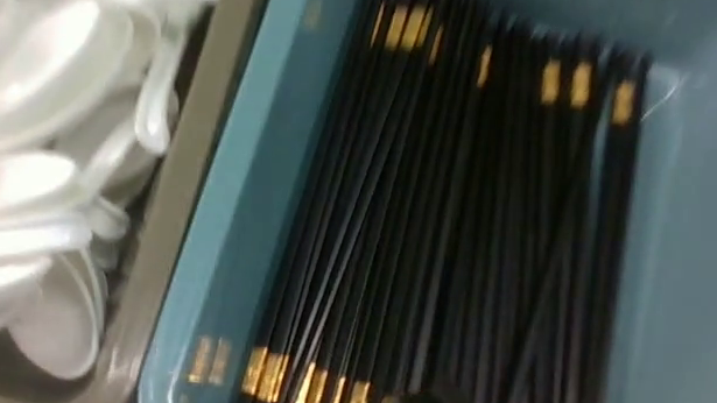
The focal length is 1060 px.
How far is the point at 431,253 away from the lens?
49.2cm

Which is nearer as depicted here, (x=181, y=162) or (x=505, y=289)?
(x=181, y=162)

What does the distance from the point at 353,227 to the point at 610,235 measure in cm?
11.9

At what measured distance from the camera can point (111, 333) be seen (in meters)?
0.392

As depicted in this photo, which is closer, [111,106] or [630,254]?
[111,106]

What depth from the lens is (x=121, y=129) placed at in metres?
0.435

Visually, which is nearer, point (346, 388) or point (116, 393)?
point (116, 393)

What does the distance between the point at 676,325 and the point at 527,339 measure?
0.216 feet

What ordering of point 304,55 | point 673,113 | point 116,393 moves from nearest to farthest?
point 116,393 < point 304,55 < point 673,113

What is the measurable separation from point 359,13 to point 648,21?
138mm

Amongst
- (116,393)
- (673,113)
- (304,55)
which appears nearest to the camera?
(116,393)

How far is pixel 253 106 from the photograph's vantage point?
425 mm

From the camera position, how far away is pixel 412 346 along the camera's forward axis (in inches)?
18.68

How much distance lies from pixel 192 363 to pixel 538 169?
0.678ft

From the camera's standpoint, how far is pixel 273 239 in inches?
18.81

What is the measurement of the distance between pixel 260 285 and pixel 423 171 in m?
0.097

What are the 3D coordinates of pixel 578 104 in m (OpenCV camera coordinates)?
(0.106, -0.047, 0.529)

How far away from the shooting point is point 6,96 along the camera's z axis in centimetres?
42.5

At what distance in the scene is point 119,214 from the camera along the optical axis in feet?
1.407

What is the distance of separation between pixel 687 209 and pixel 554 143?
67 millimetres

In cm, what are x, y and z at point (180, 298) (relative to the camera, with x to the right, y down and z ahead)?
(-6.7, 3.7, 39.3)

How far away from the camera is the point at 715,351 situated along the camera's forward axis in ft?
1.490

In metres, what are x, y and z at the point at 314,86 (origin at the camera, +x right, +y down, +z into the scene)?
(-0.021, -0.054, 0.493)
